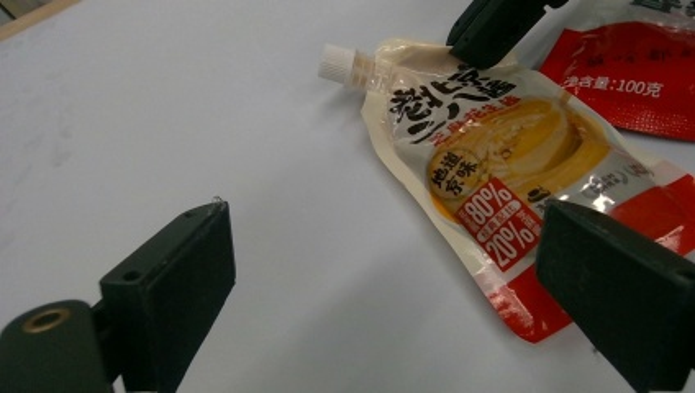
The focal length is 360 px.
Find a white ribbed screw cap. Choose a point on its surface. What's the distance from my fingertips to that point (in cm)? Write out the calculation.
Where the fingertips would meet: pixel (378, 220), depth ≈ 11.4 cm
White ribbed screw cap: pixel (338, 56), depth ≈ 19.2 cm
Forward = object depth - fingertip depth = 19.2 - 11.4 = 7.8 cm
Right of the fingertips ≈ -1.5 cm
Down from the fingertips ≈ -8.3 cm
Distance = √(forward² + right² + down²) = √(7.8² + (-1.5)² + (-8.3)²) = 11.5 cm
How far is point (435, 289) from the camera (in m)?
0.142
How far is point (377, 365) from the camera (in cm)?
13.1
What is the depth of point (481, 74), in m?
0.181
